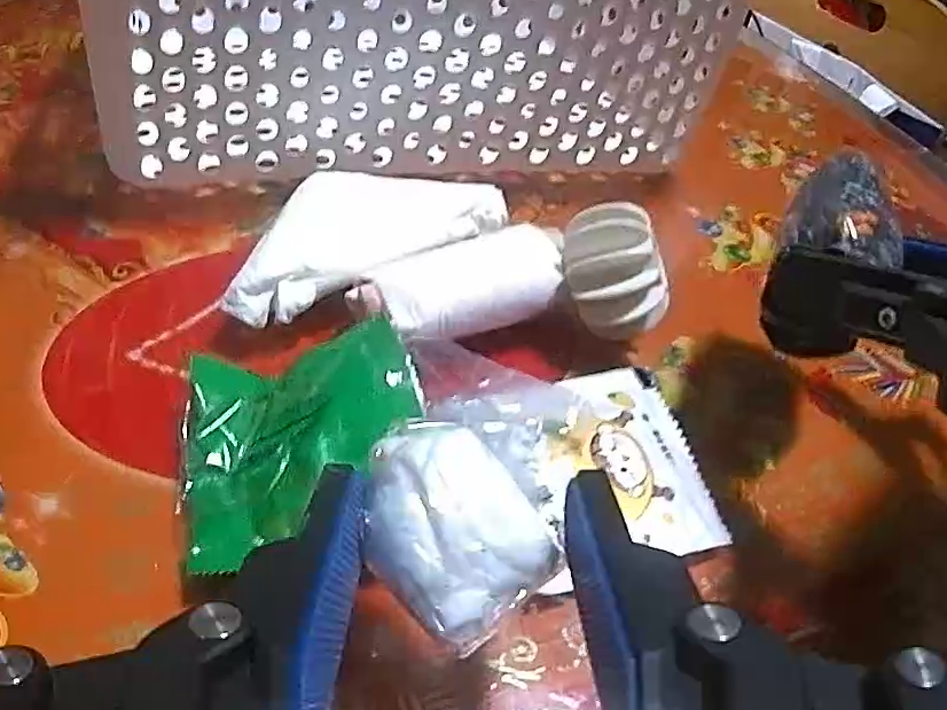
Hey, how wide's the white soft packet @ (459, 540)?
3.6 cm.

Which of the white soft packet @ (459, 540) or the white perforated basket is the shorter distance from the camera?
The white soft packet.

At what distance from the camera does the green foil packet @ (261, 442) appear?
17.2 cm.

